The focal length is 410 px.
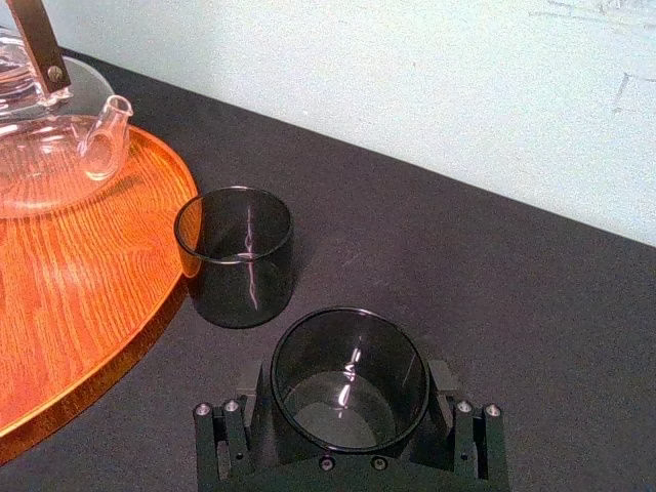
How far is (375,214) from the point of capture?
32.8cm

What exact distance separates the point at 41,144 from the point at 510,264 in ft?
1.093

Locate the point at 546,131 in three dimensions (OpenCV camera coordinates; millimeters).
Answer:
(174, -97, 322)

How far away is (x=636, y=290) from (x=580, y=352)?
8.5 centimetres

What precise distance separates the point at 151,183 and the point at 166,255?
0.088m

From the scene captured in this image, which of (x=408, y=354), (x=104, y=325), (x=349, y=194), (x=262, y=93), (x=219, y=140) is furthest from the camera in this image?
(x=262, y=93)

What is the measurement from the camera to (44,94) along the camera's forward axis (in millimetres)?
252

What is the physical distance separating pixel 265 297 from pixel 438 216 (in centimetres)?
17.1

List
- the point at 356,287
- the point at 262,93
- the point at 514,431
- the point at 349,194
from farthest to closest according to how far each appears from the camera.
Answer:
1. the point at 262,93
2. the point at 349,194
3. the point at 356,287
4. the point at 514,431

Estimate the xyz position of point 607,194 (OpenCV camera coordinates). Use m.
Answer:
(0.227, -0.048, 0.328)

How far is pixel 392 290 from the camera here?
0.272 metres

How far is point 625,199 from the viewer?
12.75 inches

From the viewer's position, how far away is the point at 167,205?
0.312 metres

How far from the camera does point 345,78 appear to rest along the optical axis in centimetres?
37.7

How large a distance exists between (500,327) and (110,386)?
0.751ft

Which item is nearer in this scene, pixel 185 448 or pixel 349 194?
pixel 185 448

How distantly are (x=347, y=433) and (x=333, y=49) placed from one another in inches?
12.71

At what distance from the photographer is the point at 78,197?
28.9 cm

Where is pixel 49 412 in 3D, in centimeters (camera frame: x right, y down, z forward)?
(-13.0, 7.4, 18.5)

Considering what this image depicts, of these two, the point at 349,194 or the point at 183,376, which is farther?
the point at 349,194

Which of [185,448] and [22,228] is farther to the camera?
[22,228]

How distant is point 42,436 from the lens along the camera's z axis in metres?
0.188

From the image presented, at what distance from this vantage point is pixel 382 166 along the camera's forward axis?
1.246 ft
